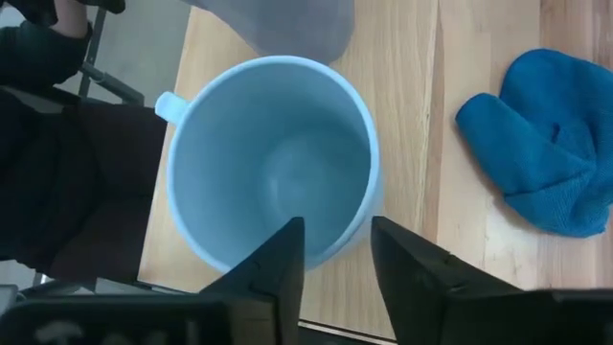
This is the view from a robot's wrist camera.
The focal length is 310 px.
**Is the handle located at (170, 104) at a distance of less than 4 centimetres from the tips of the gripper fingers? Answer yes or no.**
no

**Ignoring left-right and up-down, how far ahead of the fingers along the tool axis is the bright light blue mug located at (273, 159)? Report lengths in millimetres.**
That'd be 76 millimetres.

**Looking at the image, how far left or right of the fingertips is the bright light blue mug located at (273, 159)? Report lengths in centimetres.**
Close to 3.0 centimetres left.

